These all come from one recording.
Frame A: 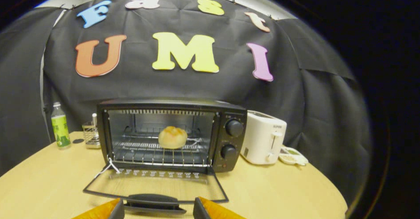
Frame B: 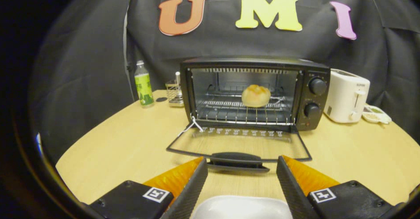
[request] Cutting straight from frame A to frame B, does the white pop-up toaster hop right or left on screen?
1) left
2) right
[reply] 2)
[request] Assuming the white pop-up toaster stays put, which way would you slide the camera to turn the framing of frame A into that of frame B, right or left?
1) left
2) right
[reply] 1)
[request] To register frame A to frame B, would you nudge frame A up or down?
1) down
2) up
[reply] 2)
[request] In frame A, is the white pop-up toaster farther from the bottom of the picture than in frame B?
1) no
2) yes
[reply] 1)
